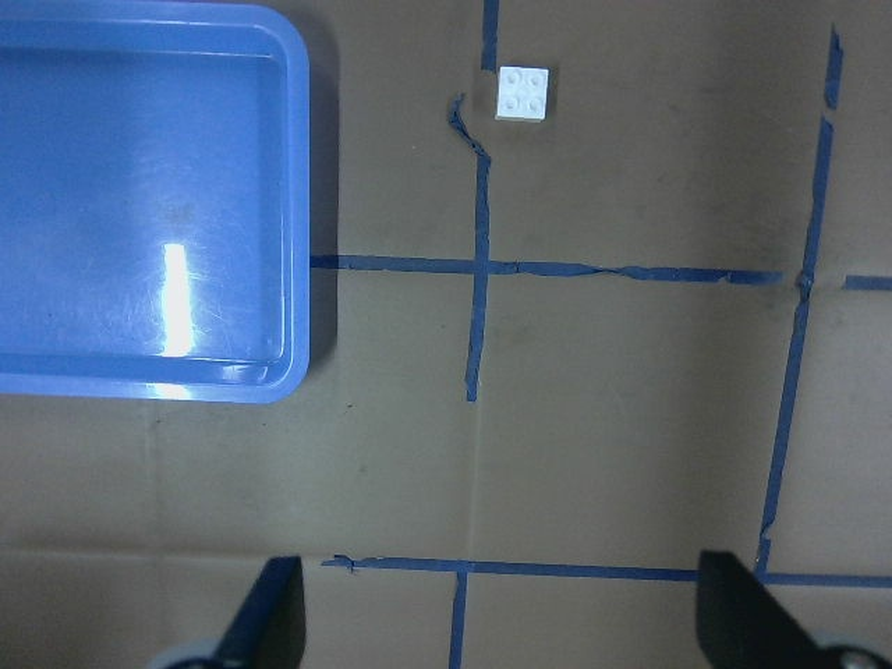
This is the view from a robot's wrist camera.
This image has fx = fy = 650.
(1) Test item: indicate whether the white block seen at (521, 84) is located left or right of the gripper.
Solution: Right.
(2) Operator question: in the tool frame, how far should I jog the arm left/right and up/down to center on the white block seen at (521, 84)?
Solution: Right 3.5 cm and up 19.2 cm.
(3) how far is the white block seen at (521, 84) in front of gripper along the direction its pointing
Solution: 29.0 cm.
